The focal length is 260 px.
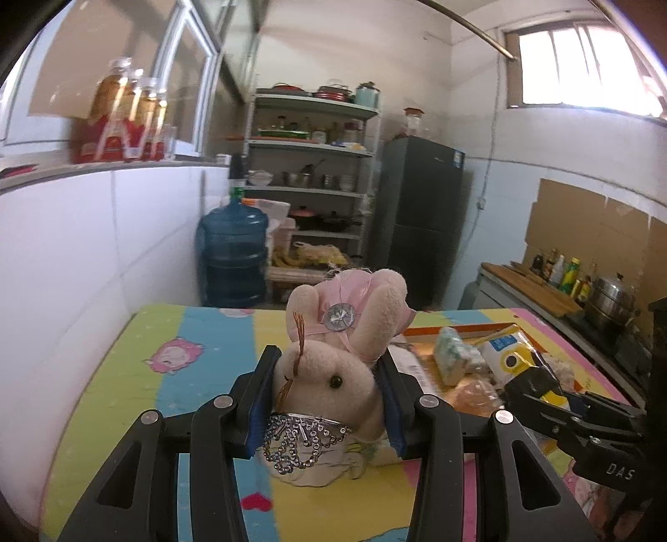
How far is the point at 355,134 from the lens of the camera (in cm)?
200.9

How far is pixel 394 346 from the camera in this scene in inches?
11.92

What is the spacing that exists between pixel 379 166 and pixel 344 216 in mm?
609

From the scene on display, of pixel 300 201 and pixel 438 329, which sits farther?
pixel 300 201

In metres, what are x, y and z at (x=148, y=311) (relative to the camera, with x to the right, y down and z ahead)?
(-0.333, 0.048, 0.390)

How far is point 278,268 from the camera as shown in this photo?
3.643 feet

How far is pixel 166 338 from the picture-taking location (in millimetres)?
338

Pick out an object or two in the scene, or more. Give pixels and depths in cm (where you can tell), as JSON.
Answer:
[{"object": "dark fridge", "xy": [421, 207], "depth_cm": 191.1}, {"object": "pink plush bunny", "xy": [334, 354], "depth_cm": 9.4}, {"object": "pot", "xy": [612, 300]}, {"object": "blue water jug", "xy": [233, 254]}, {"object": "colourful table mat", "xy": [199, 366], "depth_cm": 30.3}, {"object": "metal shelf rack", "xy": [316, 175], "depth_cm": 213.1}]

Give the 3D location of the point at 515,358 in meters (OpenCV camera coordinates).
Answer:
(0.134, 0.052, 0.144)

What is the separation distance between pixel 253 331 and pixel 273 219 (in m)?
1.05

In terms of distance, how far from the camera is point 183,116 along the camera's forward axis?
29.02 inches

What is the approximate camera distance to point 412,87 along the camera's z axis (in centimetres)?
191.7

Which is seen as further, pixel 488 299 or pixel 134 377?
pixel 488 299

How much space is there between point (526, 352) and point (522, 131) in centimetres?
211.8

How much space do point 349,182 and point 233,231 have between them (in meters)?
1.55

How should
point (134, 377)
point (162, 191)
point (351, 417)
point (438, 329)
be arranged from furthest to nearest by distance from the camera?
point (162, 191), point (438, 329), point (134, 377), point (351, 417)

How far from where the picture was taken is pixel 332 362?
0.09m

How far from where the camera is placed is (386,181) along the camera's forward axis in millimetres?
2079
